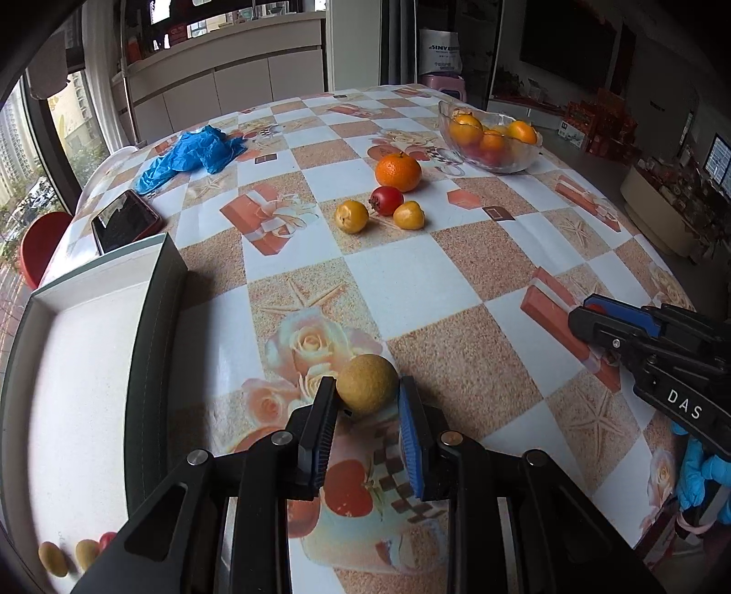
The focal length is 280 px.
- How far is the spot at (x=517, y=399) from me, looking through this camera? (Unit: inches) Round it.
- It's roughly 5 inches from the lens.
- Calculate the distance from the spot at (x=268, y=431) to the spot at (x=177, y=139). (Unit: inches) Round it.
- Close to 22 inches.
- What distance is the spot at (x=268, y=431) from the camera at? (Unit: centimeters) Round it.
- Estimated at 12 centimeters.
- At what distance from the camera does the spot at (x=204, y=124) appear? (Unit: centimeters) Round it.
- Looks like 39 centimeters.
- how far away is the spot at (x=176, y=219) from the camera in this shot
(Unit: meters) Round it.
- 0.21 meters, roughly.
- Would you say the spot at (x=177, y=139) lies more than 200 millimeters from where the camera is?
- Yes.
